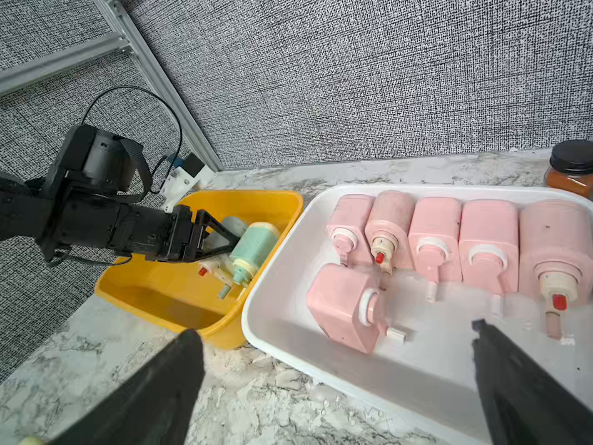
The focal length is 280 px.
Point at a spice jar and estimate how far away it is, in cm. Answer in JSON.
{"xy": [576, 173], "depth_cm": 29.1}
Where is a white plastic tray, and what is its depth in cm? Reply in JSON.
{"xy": [414, 379], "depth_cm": 28.3}
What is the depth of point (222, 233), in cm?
40.6
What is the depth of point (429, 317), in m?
0.323
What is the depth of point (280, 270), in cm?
38.9
